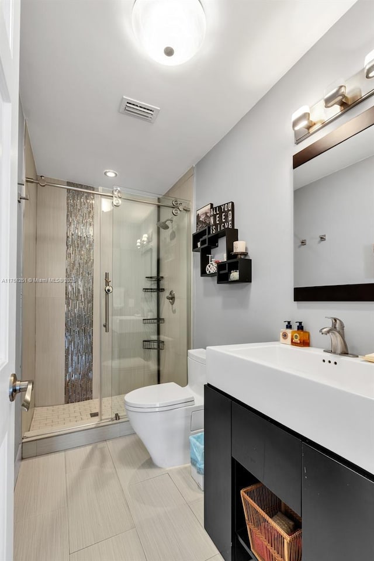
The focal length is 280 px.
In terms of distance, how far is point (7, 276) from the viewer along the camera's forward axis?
2.20 feet

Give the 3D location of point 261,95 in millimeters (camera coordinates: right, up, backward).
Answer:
(475, 1180, -1778)

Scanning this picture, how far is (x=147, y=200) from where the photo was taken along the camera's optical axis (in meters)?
2.63

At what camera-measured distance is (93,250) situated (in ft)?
10.4

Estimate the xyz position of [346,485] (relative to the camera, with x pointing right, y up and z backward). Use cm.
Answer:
(40, -51, -70)

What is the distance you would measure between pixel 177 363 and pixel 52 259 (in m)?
1.72

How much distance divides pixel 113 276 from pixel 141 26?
1743mm

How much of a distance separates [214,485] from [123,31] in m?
2.21

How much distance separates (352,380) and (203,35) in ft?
5.38

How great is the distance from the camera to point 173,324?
2705 millimetres

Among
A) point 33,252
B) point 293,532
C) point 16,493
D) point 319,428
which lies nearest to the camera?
point 319,428

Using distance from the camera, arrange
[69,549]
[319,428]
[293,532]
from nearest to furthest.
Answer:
[319,428] → [293,532] → [69,549]

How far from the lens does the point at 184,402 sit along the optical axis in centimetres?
189

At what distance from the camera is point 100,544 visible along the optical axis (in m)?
1.30

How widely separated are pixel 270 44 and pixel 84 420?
9.81 ft

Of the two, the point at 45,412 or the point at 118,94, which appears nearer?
the point at 118,94

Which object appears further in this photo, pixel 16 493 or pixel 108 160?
pixel 108 160

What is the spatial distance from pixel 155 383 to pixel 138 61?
97.1 inches

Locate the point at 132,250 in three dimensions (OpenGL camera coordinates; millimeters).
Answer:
(-498, 277, -2566)

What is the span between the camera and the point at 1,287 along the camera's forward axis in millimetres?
622

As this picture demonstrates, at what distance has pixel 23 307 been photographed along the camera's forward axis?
6.86 feet

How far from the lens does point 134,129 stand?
2117mm

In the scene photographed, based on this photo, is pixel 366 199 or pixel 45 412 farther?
pixel 45 412
